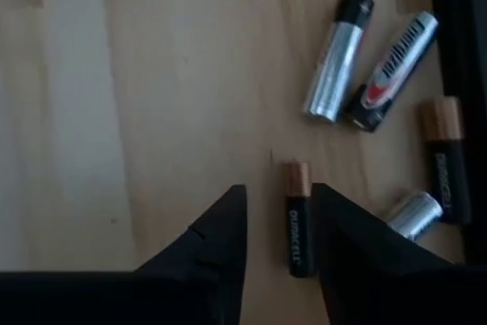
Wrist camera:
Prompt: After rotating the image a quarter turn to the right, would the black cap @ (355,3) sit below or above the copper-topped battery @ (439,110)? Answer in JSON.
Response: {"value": "above"}

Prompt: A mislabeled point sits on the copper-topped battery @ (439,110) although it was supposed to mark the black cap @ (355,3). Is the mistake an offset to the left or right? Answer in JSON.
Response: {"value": "right"}

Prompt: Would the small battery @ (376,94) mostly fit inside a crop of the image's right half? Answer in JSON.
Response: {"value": "yes"}

